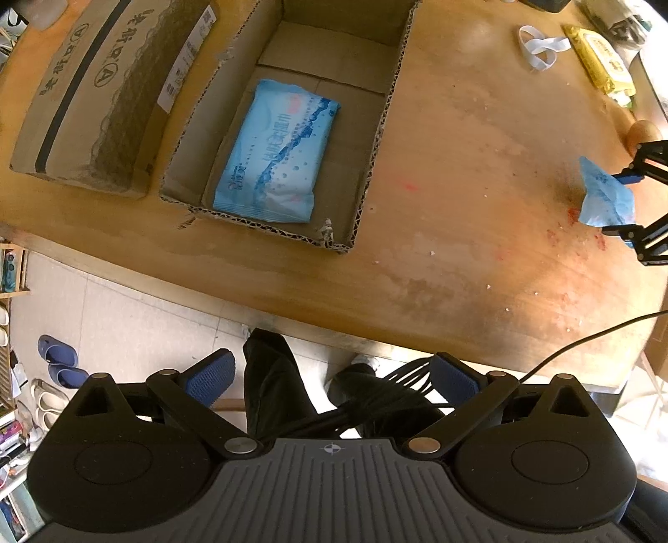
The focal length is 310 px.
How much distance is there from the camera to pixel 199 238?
0.243m

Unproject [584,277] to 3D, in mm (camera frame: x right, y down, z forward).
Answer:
(295, -4, 272)

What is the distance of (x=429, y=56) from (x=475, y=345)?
0.297 meters

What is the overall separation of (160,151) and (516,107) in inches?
14.54

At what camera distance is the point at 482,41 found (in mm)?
252

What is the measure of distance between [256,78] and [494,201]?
0.816ft

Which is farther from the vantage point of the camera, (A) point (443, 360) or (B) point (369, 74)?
(B) point (369, 74)

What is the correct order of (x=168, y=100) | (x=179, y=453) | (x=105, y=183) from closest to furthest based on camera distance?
1. (x=179, y=453)
2. (x=105, y=183)
3. (x=168, y=100)

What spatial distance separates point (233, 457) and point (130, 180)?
0.779 feet

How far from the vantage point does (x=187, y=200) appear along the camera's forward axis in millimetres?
207

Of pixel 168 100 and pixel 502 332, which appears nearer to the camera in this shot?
pixel 168 100

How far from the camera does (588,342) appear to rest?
27.8 cm

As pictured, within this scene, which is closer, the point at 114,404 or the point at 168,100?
the point at 114,404

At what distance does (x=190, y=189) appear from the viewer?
8.09 inches

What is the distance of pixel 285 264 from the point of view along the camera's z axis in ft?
0.816

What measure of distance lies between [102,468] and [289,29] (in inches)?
13.58

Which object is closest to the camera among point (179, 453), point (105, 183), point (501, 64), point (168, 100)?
point (179, 453)

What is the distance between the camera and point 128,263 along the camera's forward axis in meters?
0.238

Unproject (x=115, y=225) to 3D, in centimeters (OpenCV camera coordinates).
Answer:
(-20.3, -5.2, 23.5)

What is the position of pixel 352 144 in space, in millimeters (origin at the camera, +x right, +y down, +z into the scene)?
(17, -114, 243)

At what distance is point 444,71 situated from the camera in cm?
25.1

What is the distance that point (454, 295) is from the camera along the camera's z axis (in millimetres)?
260

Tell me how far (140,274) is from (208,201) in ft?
0.299
